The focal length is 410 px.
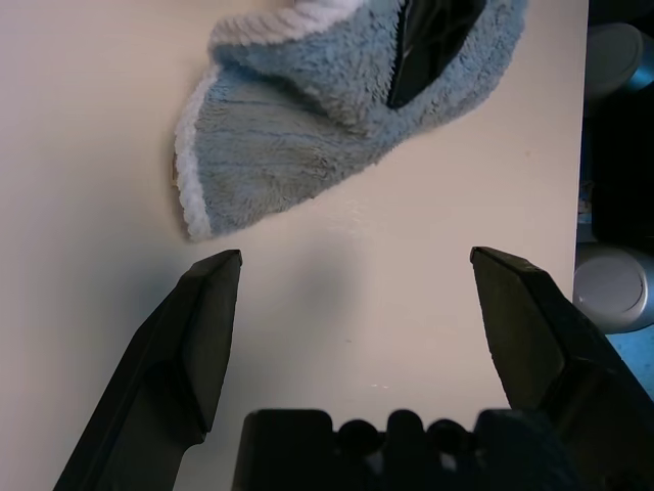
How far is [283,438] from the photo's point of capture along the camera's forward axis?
0.198 feet

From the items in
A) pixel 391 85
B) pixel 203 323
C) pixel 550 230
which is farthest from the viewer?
pixel 550 230

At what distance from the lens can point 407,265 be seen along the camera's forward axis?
189mm

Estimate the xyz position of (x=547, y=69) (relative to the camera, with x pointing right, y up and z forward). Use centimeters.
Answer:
(12.1, 9.8, 22.1)

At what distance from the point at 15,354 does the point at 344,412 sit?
5.07 inches

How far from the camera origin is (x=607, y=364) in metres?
0.071

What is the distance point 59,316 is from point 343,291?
113mm

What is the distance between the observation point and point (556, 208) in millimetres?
213

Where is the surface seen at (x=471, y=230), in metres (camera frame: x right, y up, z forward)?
(0.072, 0.008, 0.200)

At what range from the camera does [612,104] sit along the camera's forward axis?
40.0 centimetres

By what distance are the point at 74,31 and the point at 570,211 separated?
250 mm

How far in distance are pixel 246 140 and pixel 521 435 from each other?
0.432ft

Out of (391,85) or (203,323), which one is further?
(391,85)

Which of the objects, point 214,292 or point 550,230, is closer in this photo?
point 214,292

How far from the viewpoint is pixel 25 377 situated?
0.147m

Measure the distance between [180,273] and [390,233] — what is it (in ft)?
0.310

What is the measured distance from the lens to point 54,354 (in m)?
0.151

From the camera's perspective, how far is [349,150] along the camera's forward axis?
16.2cm

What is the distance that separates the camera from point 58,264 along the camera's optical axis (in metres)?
0.155

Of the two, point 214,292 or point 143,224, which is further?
point 143,224

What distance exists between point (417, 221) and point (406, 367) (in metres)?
0.068

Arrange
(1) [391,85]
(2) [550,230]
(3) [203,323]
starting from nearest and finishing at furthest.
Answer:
(3) [203,323] < (1) [391,85] < (2) [550,230]

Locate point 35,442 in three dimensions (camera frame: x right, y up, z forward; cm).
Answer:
(-10.5, -7.0, 14.5)
